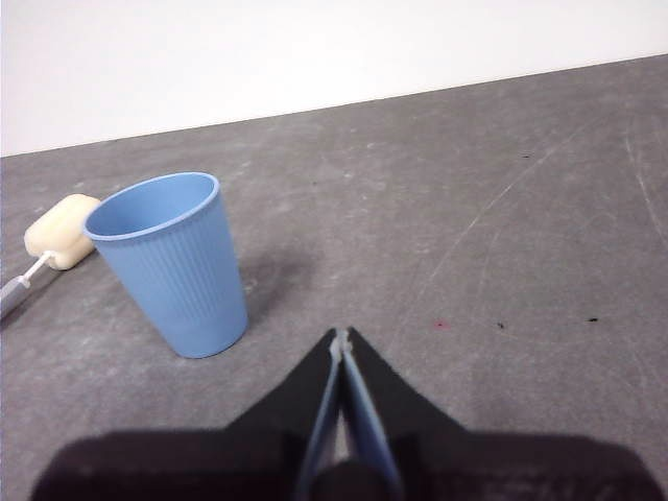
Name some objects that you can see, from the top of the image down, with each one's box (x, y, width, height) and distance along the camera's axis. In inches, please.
blue plastic cup: [84, 172, 163, 186]; 10.2 in
sponge brush with handle: [0, 194, 100, 123]; 17.4 in

